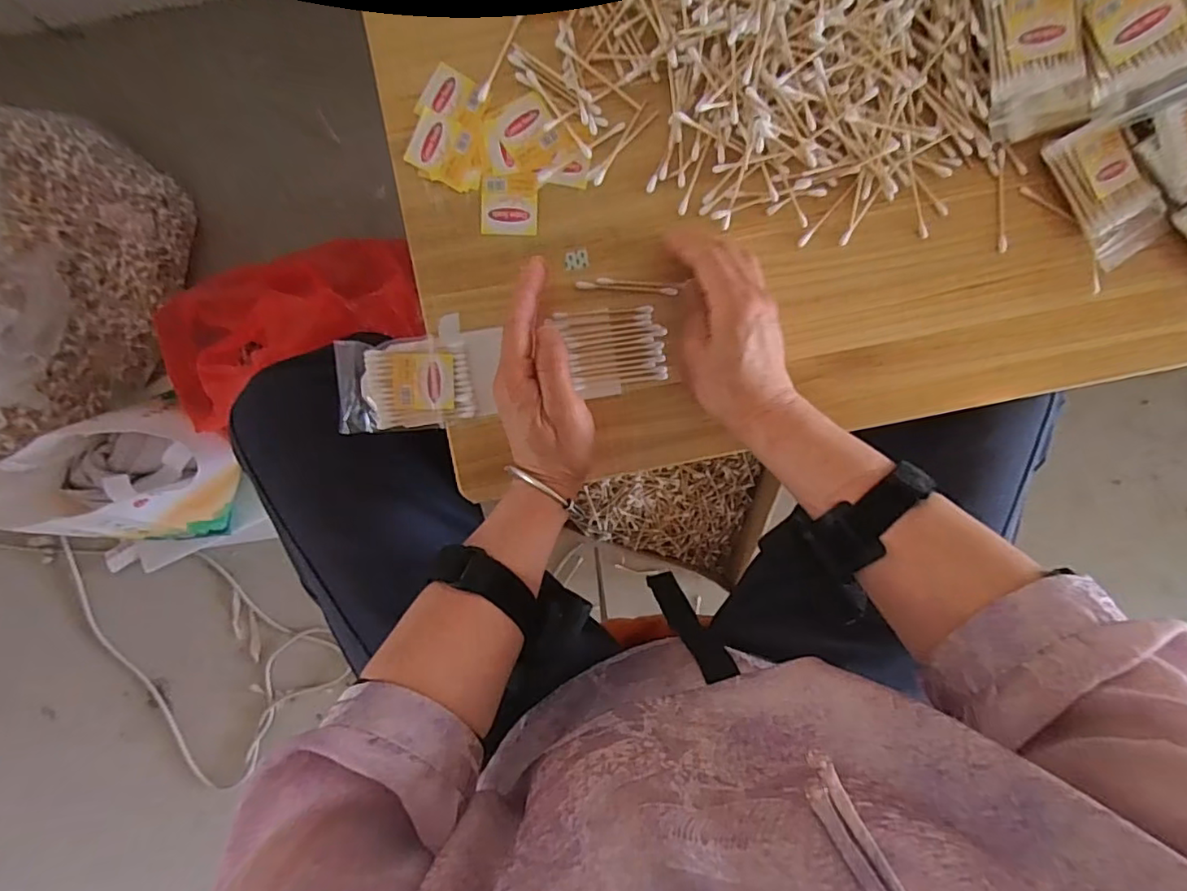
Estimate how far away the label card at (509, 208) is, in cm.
42.5
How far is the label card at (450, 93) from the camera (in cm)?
41.7
